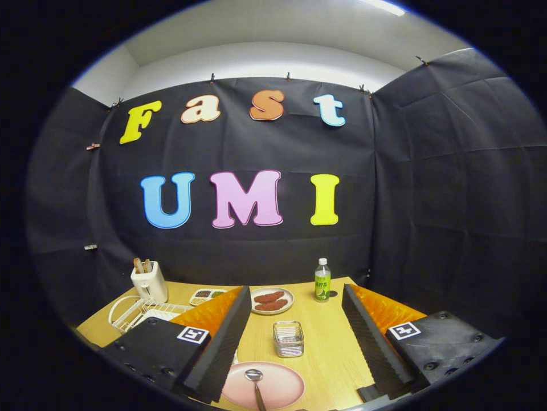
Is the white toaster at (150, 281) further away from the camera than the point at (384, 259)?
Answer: Nope.
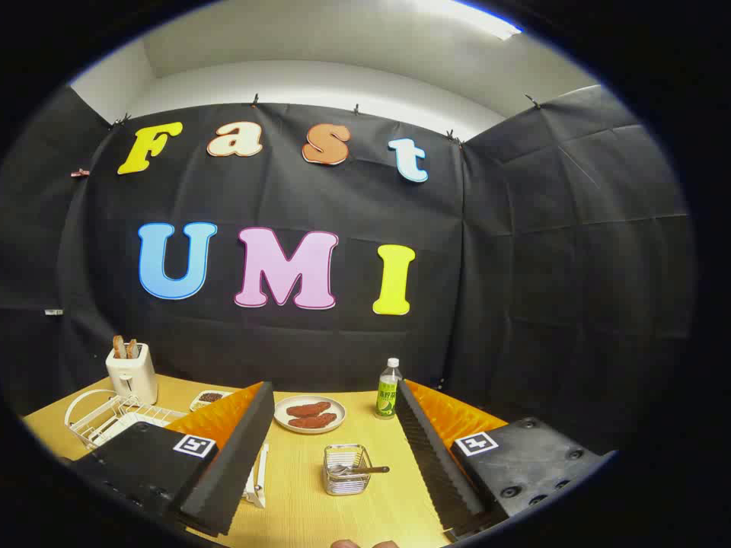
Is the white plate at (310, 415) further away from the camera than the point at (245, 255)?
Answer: Nope.
